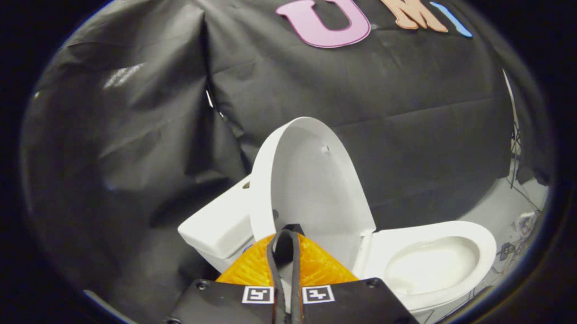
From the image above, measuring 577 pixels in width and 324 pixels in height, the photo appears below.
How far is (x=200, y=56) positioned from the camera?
0.49m

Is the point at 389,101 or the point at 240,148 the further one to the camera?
the point at 240,148

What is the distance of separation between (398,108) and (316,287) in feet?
2.06

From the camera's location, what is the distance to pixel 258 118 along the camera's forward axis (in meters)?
0.62

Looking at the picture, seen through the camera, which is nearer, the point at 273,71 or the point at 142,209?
the point at 142,209

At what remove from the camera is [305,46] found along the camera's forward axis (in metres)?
0.49

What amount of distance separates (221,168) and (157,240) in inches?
12.47

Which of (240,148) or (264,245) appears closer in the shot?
(264,245)

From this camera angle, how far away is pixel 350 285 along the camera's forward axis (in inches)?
2.40

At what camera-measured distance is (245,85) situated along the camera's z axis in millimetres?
584

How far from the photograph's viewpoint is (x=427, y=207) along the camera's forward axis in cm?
59.6

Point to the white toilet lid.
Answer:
(309, 181)

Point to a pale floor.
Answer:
[503,209]

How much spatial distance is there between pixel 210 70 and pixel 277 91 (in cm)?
28.7

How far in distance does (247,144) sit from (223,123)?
0.415 feet

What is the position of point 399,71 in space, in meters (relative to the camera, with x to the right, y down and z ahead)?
(0.368, -0.351, 0.455)

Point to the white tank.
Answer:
(220,225)

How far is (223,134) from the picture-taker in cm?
57.5

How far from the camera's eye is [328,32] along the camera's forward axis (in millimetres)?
452

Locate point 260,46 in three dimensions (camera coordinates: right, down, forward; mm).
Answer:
(-100, -472, 517)
